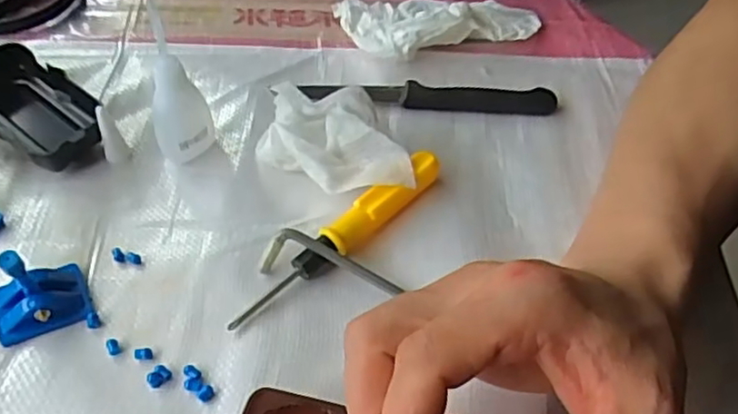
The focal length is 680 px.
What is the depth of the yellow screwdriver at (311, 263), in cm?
35.0
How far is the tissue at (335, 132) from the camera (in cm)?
38.0
